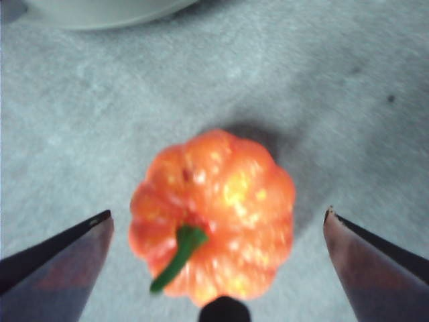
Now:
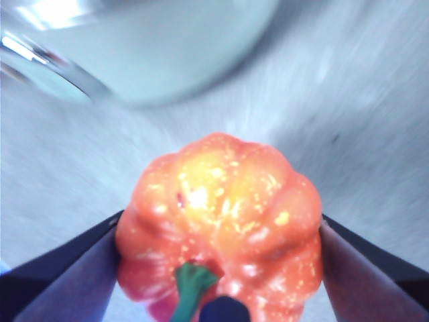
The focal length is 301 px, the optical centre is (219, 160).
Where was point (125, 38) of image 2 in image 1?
out of view
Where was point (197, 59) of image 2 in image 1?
out of view
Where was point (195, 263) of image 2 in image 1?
moved
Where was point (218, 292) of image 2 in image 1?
moved
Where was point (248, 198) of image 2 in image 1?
moved
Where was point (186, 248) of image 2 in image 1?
moved
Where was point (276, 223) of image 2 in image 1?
moved
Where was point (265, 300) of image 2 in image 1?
moved
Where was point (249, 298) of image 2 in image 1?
moved
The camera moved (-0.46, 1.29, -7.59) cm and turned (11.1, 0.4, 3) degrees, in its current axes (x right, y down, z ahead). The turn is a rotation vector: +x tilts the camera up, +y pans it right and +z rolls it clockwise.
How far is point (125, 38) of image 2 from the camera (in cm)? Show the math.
Match in image 1: out of view, so can't triangulate
Depth by eye ~ 15.0 cm
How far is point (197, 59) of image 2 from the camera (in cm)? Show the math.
Match in image 1: out of view, so can't triangulate
Depth by eye ~ 19.6 cm
